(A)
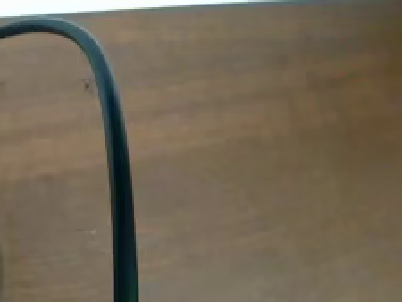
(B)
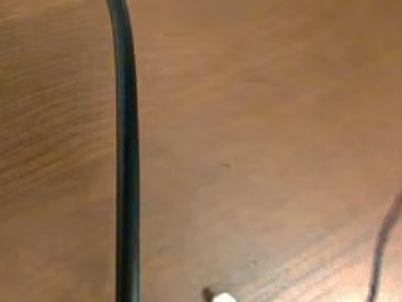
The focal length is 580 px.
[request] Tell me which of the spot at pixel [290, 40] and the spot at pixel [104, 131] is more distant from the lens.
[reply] the spot at pixel [290, 40]
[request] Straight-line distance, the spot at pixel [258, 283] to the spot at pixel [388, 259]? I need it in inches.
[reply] approximately 5.1 inches
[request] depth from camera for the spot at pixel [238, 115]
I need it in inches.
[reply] approximately 17.8 inches
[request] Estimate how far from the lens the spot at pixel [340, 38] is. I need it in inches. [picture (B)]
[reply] approximately 20.8 inches
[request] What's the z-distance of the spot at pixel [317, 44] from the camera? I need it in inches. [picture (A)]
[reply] approximately 25.8 inches
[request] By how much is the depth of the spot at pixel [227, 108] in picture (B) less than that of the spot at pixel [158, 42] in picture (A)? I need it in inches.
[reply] 4.3 inches
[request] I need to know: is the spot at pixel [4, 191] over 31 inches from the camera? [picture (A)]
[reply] no
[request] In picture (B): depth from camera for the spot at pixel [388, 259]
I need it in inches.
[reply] approximately 19.4 inches
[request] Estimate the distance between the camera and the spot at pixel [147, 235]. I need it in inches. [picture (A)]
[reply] approximately 18.5 inches
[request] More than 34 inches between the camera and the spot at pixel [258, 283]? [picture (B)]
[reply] no
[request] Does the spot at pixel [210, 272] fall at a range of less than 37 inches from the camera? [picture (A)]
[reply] yes
